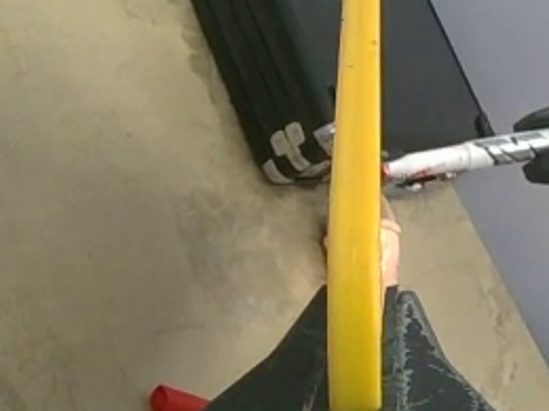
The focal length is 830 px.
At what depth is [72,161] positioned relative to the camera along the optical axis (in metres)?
0.406

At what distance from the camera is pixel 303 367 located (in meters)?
0.104

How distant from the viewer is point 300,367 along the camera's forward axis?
10.3 centimetres

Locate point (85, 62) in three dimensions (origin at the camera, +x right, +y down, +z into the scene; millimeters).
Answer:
(-96, -75, 445)

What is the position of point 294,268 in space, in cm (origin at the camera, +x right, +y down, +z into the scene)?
(1.3, 3.8, 50.4)

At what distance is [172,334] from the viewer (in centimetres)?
40.4

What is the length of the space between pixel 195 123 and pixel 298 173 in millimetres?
70

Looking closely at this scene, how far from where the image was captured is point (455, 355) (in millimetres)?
106

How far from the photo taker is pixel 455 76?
0.721 meters

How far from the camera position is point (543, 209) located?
0.764 metres

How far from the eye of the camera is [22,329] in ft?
1.129

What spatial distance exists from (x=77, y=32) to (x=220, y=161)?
0.107 m

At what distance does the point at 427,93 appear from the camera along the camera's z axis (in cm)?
64.6

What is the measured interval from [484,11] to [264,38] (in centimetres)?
33.1

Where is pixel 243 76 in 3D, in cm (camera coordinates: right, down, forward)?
(-1.8, -8.1, 52.4)

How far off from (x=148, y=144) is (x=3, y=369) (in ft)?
0.523

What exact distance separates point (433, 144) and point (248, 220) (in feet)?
0.596
